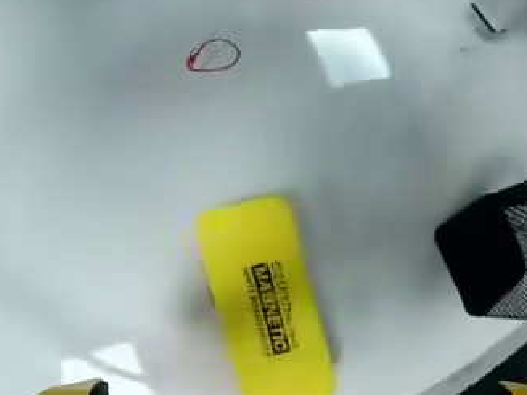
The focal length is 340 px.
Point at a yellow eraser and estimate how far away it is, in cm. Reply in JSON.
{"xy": [251, 249], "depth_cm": 16.3}
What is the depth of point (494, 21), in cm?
23.6
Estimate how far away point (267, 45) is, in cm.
21.2
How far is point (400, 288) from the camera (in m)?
0.208
